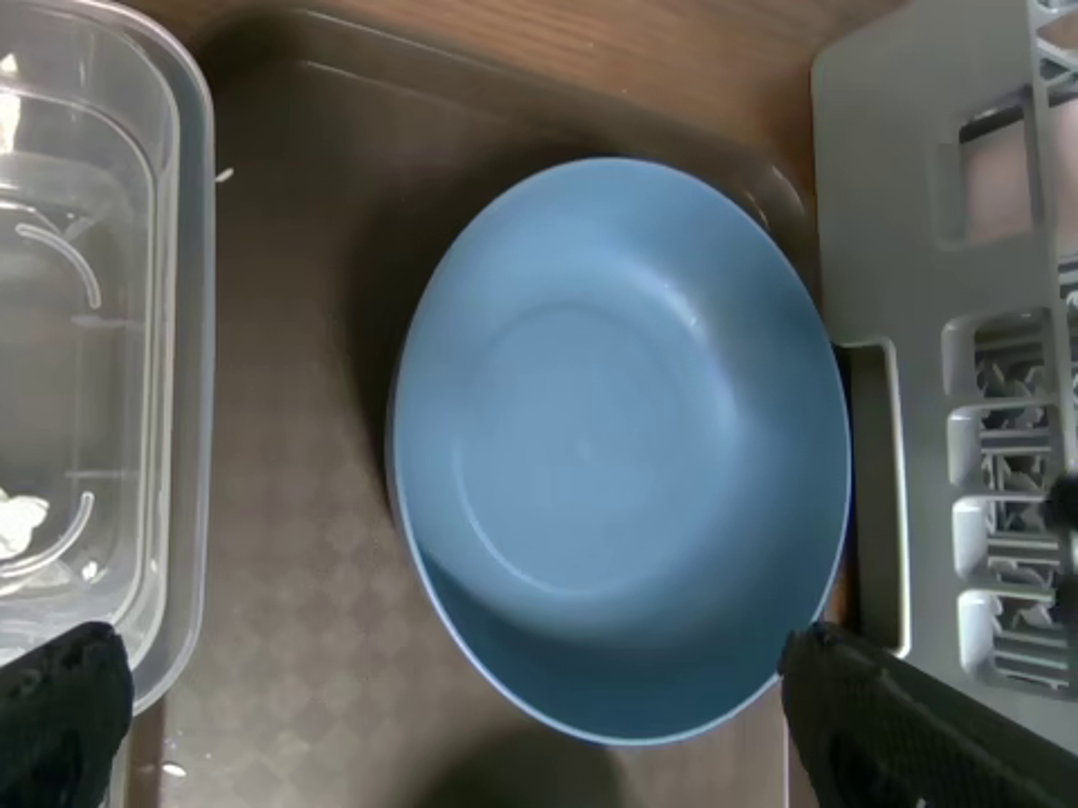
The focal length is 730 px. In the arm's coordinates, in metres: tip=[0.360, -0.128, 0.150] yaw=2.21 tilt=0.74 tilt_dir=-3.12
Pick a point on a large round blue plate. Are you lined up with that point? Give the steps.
Large round blue plate: pixel (629, 450)
Where the gripper would land, going straight down: (225, 565)
Error right in the image ≈ 0.160 m
Error up in the image ≈ 0.043 m
Image right, in the arm's axes = (cos(yaw), sin(yaw)) = (cos(2.21), sin(2.21)) = (-0.597, 0.803)
Image up, in the arm's axes = (-sin(yaw), cos(yaw)) = (-0.803, -0.597)
Move = error right * image right + error up * image up = 0.160 * (-0.597, 0.803) + 0.043 * (-0.803, -0.597) = (-0.130, 0.103) m
Target = tip + move = (0.360, -0.128) + (-0.130, 0.103) = (0.230, -0.025) m
Distance to move = sqrt((-0.130)^2 + 0.103^2) = 0.166 m
Lined up (within 0.02 m)? 0.166 >= 0.02, so no
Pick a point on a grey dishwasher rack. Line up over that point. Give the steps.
Grey dishwasher rack: pixel (899, 450)
Where the gripper would land, going straight down: (225, 565)
Error right in the image ≈ 0.296 m
Error up in the image ≈ 0.046 m
Image right, in the arm's axes = (cos(yaw), sin(yaw)) = (cos(2.21), sin(2.21)) = (-0.597, 0.803)
Image up, in the arm's axes = (-sin(yaw), cos(yaw)) = (-0.803, -0.597)
Move = error right * image right + error up * image up = 0.296 * (-0.597, 0.803) + 0.046 * (-0.803, -0.597) = (-0.214, 0.210) m
Target = tip + move = (0.360, -0.128) + (-0.214, 0.210) = (0.146, 0.082) m
Distance to move = sqrt((-0.214)^2 + 0.210^2) = 0.300 m
Already lined up (within 0.02 m)? 0.300 >= 0.02, so no
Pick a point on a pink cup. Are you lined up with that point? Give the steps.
Pink cup: pixel (1070, 164)
Where the gripper would land, going straight down: (225, 565)
Error right in the image ≈ 0.320 m
Error up in the image ≈ 0.164 m
Image right, in the arm's axes = (cos(yaw), sin(yaw)) = (cos(2.21), sin(2.21)) = (-0.597, 0.803)
Image up, in the arm's axes = (-sin(yaw), cos(yaw)) = (-0.803, -0.597)
Move = error right * image right + error up * image up = 0.320 * (-0.597, 0.803) + 0.164 * (-0.803, -0.597) = (-0.323, 0.159) m
Target = tip + move = (0.360, -0.128) + (-0.323, 0.159) = (0.037, 0.031) m
Distance to move = sqrt((-0.323)^2 + 0.159^2) = 0.360 m
Lined up (within 0.02 m)? 0.360 >= 0.02, so no
